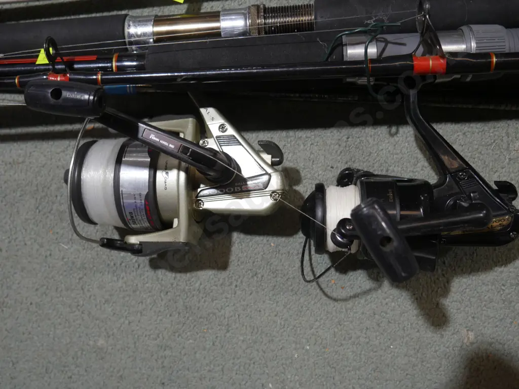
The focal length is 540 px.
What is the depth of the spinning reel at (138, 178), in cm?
36.3
